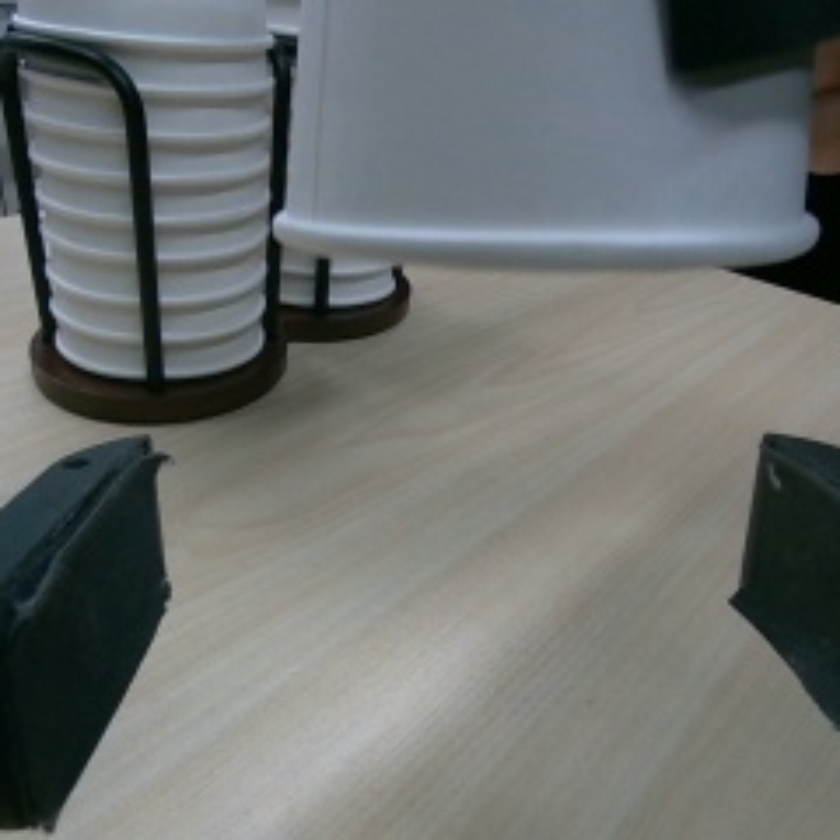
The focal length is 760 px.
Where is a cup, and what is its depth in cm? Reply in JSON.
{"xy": [512, 141], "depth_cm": 9.2}
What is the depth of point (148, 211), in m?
0.252
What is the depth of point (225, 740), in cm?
17.9
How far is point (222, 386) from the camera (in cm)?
29.7
